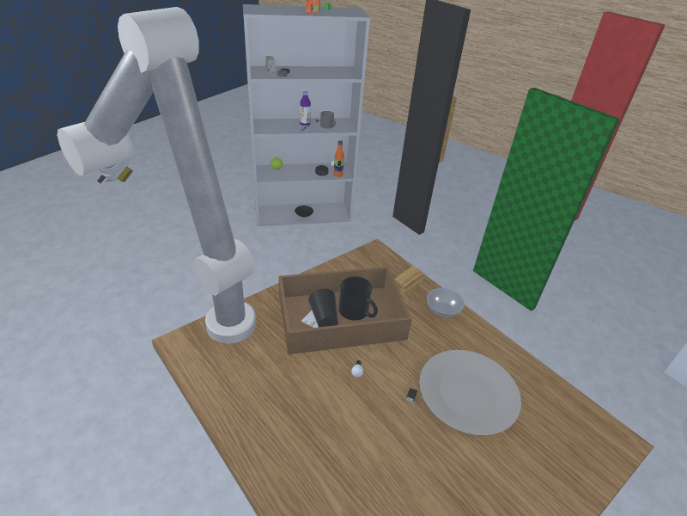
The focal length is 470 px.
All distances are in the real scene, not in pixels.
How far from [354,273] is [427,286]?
22.6 cm

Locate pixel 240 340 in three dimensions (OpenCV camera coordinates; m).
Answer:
(-0.250, 0.200, 1.146)

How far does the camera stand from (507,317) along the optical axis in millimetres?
2611

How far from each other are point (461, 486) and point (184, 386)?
2.009 ft

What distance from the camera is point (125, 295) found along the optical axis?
255.9 centimetres

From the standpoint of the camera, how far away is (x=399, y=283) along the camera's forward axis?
1300 mm

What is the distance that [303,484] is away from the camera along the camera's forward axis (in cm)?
89.4

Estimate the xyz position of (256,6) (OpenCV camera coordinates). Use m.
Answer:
(-0.455, -1.310, 2.475)

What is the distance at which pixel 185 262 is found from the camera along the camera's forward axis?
279.8cm

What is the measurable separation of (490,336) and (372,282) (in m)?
0.340

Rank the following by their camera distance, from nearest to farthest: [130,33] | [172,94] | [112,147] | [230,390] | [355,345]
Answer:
[130,33] < [172,94] < [112,147] < [230,390] < [355,345]

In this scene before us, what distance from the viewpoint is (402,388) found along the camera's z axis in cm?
107.7

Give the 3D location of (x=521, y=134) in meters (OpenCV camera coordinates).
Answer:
(0.870, -0.601, 2.315)

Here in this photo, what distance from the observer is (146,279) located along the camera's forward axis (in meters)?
2.663

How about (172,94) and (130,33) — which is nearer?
(130,33)

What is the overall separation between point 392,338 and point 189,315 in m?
1.601

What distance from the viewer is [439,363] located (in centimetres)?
112.3

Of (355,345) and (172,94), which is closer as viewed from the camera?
(172,94)

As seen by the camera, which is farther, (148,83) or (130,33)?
(148,83)

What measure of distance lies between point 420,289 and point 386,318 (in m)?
0.162

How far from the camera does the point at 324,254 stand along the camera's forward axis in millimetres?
2937

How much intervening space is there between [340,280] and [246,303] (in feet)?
0.842

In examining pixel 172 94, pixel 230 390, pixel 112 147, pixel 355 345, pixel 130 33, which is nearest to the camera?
pixel 130 33
